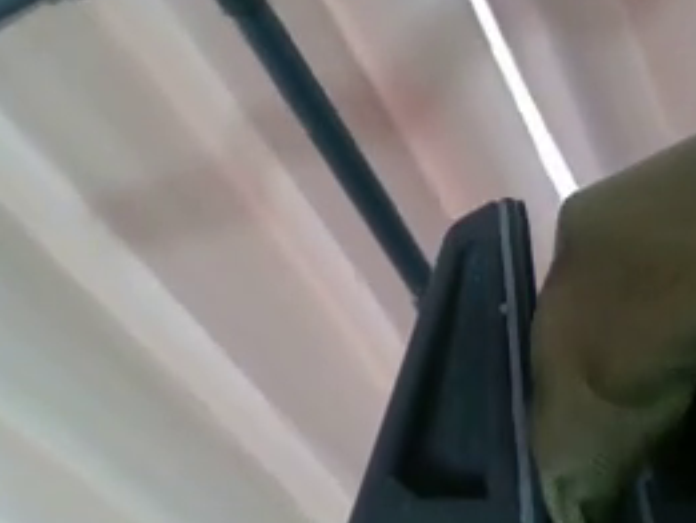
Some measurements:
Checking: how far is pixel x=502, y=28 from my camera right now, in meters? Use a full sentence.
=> Measured from the camera, pixel x=502, y=28 is 0.70 meters away.
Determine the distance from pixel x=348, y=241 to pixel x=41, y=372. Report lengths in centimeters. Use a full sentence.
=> In the real scene, pixel x=348, y=241 and pixel x=41, y=372 are separated by 35 centimeters, point to point.
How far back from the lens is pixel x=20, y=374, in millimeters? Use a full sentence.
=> Seen from the camera, pixel x=20, y=374 lies at a depth of 919 millimeters.
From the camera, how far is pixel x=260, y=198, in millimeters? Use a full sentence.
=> The camera sees pixel x=260, y=198 at a depth of 796 millimeters.
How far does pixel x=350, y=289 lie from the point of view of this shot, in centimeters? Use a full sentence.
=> Pixel x=350, y=289 lies at roughly 86 centimeters from the camera.
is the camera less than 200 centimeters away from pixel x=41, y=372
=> Yes
